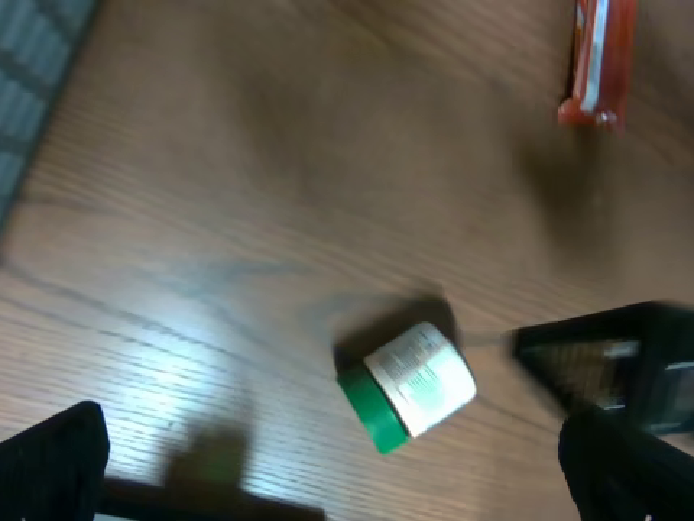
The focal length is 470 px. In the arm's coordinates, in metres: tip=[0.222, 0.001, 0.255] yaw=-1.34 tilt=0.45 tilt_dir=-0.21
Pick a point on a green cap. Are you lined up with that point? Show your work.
Green cap: pixel (373, 407)
Where the gripper would land: (257, 285)
Error right in the image: about 0.074 m
Error up in the image: about -0.076 m
Image right, in the arm's axes = (cos(yaw), sin(yaw)) = (cos(-1.34), sin(-1.34)) = (0.229, -0.973)
Image up, in the arm's axes = (-sin(yaw), cos(yaw)) = (0.973, 0.229)
Move = error right * image right + error up * image up = 0.074 * (0.229, -0.973) + (-0.076) * (0.973, 0.229) = (-0.057, -0.089) m
Goal = tip + move = (0.222, 0.001) + (-0.057, -0.089) = (0.165, -0.088) m
Length of the move = sqrt((-0.057)^2 + (-0.089)^2) = 0.106 m
Lined up (within 0.02 m)? 0.106 >= 0.02, so no
